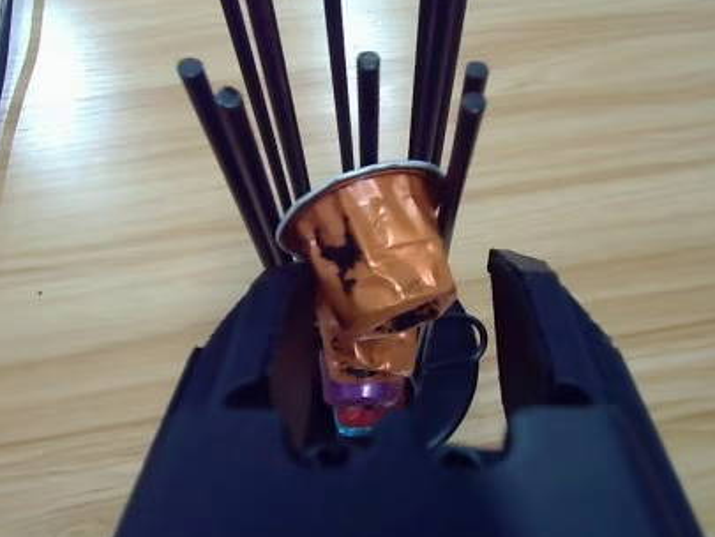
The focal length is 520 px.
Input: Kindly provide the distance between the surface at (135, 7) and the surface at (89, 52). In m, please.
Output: 0.048 metres
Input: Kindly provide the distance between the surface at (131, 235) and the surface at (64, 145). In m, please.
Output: 0.080 metres
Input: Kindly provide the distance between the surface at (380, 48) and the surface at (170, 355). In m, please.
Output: 0.242 metres
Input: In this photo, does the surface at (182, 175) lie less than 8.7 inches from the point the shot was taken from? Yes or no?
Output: no
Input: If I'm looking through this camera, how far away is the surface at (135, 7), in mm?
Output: 382 millimetres
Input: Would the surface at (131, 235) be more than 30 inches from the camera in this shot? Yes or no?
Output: no
